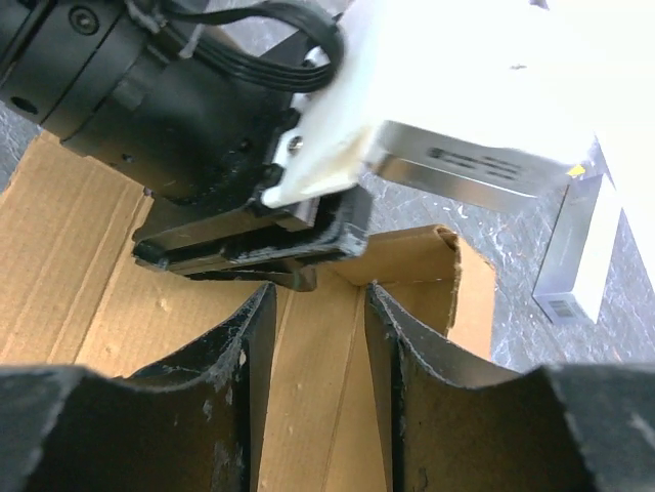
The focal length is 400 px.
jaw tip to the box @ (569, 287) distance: 29.2 centimeters
